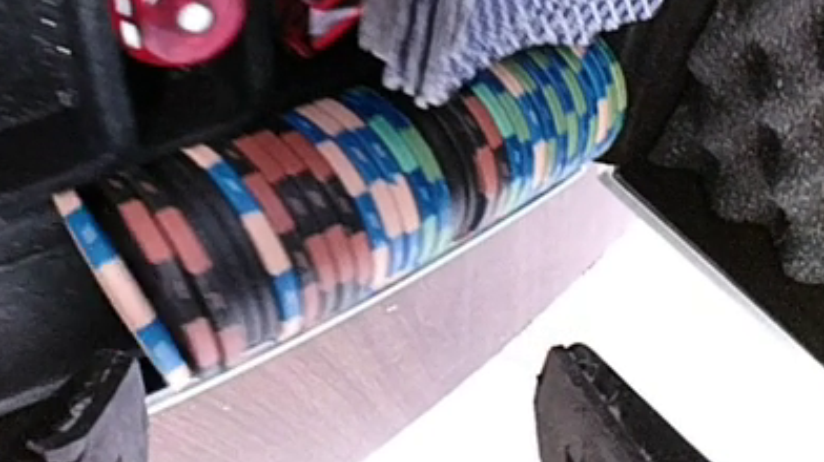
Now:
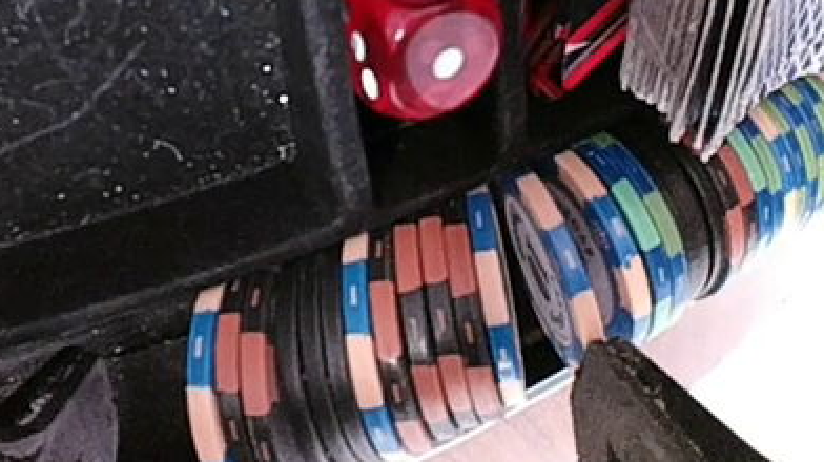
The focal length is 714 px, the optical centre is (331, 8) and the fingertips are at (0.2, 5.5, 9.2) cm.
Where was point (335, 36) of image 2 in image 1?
out of view
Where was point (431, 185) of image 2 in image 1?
[192, 128]
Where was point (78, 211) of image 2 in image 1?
out of view
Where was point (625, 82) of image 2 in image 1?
[362, 41]
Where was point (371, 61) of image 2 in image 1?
[134, 17]
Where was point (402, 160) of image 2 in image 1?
[168, 106]
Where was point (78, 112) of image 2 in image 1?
out of view
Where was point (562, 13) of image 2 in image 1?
out of view
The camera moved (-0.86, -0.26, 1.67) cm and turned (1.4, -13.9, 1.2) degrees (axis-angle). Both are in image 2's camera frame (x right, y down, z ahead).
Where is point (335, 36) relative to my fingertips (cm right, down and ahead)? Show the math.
Match in image 1: out of view, so can't triangulate
Depth by eye: about 8.3 cm
Right of the camera = (x - centre x) * depth / focal length = (335 - 331) * 8.3 / 714 = 0.0 cm
Down from the camera = (y - centre y) * depth / focal length = (36 - 8) * 8.3 / 714 = 0.3 cm
Offset = (right, down, depth) - fingertips = (0.0, 0.3, 8.3) - (0.2, 5.5, 9.2) = (-0.2, -5.2, -0.9) cm
Between the fingers? no
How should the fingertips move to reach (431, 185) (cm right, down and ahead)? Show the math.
Match in image 1: (192, 128)
Lens distortion: too large to triangulate
Depth by eye: about 9.9 cm
Right of the camera = (x - centre x) * depth / focal length = (431 - 331) * 9.9 / 714 = 1.4 cm
Down from the camera = (y - centre y) * depth / focal length = (185 - 8) * 9.9 / 714 = 2.5 cm
Offset = (right, down, depth) - fingertips = (1.4, 2.5, 9.9) - (0.2, 5.5, 9.2) = (1.2, -3.0, 0.7) cm
Between the fingers? no
